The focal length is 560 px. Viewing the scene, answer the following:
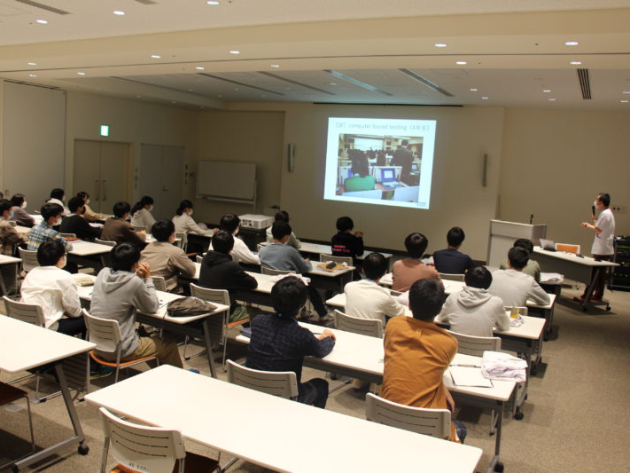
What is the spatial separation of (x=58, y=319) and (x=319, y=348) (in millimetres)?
2175

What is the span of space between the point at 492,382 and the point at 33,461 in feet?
8.77

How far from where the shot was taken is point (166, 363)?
169 inches

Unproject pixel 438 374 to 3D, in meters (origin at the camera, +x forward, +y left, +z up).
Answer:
(2.81, -0.62, -0.70)

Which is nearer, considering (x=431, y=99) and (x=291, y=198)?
(x=431, y=99)

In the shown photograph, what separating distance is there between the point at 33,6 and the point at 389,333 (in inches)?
188

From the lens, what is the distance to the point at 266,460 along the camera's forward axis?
213 cm

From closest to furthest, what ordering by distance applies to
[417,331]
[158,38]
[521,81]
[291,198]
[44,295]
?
[417,331] < [44,295] < [158,38] < [521,81] < [291,198]

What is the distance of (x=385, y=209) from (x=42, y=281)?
29.5 feet

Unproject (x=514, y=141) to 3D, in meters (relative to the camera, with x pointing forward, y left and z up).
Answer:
(11.25, -4.03, 1.92)

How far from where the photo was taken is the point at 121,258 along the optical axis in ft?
13.0

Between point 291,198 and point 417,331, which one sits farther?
point 291,198

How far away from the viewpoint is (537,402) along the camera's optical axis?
4708 mm

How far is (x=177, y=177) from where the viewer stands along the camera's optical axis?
47.7 feet

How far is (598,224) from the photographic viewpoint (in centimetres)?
850

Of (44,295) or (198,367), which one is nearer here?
(44,295)

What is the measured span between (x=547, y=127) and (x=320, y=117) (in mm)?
4814

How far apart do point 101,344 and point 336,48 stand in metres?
3.60

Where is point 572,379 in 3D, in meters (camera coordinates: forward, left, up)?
(5.33, -2.47, -1.37)

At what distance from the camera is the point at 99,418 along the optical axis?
389 cm

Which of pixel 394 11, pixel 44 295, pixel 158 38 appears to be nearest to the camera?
pixel 44 295

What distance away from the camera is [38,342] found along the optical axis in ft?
10.6

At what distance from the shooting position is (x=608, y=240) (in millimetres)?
8436
